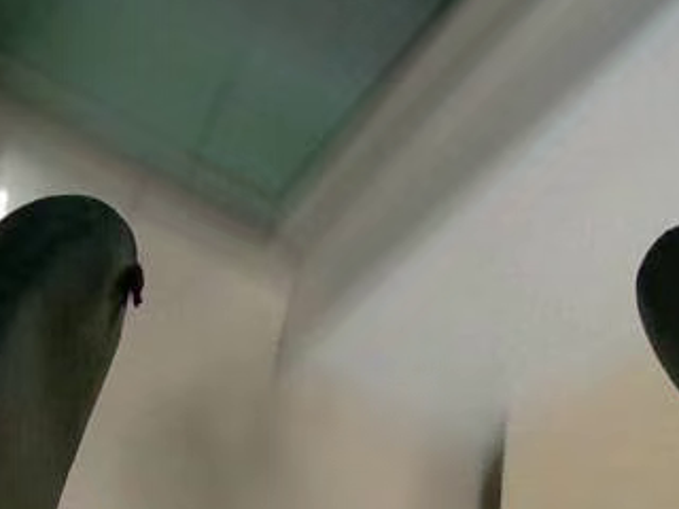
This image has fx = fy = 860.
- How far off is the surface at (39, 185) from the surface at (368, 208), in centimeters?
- 34.7 cm
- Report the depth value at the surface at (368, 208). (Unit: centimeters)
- 93.4 cm
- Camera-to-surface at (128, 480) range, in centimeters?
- 81.7 cm
